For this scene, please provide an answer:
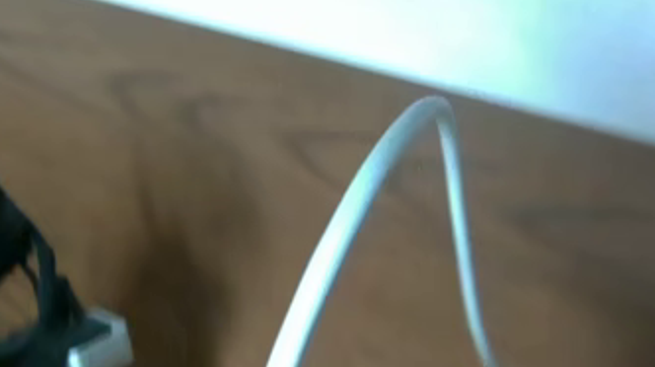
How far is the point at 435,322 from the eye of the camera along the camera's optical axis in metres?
0.487

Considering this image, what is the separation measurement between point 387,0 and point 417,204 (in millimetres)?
171

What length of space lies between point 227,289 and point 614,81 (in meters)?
0.340

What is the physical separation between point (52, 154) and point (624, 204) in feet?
1.622

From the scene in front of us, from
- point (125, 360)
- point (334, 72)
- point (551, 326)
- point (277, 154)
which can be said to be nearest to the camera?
point (125, 360)

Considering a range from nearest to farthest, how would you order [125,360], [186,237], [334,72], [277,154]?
[125,360], [186,237], [277,154], [334,72]

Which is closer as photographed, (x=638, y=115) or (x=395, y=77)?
(x=638, y=115)

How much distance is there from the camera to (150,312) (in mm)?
497

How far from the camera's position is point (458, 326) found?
0.485m

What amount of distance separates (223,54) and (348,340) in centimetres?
31.8

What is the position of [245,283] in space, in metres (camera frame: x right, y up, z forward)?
(-0.067, -0.080, 0.509)

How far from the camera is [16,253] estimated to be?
291 mm

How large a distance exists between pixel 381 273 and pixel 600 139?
0.216 m

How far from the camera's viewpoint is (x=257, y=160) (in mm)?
572

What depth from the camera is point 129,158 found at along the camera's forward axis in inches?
22.80

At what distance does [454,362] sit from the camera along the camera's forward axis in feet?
1.545

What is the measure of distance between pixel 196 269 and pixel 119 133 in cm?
17.0

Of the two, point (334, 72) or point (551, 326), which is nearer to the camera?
point (551, 326)

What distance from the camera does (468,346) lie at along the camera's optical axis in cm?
47.7

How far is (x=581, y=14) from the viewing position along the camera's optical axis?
50.4cm

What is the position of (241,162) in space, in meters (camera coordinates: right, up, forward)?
(-0.078, 0.018, 0.571)

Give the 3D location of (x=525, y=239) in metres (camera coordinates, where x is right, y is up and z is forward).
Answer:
(0.150, -0.045, 0.522)

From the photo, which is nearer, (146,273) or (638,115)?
(146,273)
